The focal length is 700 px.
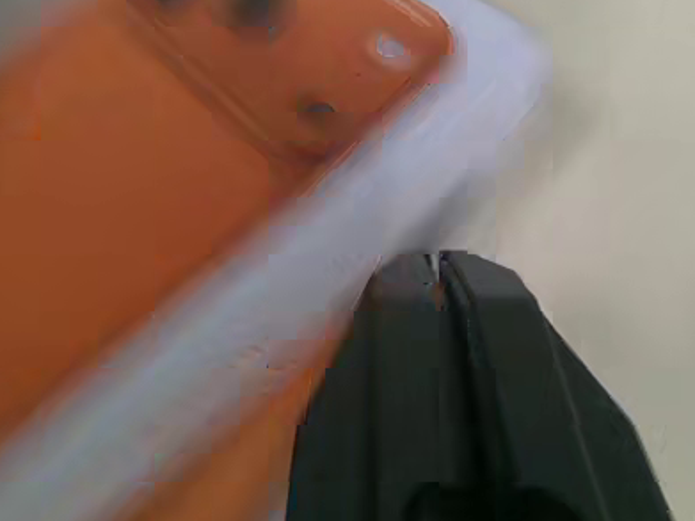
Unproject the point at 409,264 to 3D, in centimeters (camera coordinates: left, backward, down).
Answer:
(-0.8, -8.6, 0.0)

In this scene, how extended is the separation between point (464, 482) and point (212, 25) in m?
0.117

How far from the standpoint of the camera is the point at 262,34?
144 mm

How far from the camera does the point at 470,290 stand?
7.8cm

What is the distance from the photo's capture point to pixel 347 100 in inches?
5.24

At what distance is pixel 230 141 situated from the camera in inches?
5.22

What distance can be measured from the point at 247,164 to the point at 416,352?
7.0cm

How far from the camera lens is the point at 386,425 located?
6.2cm

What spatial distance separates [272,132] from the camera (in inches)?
5.19

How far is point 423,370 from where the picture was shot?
0.222ft

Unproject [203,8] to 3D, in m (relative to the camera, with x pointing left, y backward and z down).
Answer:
(0.031, -0.151, -0.055)

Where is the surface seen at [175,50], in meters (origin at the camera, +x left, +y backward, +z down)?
(0.036, -0.145, -0.044)

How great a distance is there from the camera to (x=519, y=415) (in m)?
0.062

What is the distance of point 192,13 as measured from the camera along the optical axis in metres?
0.150
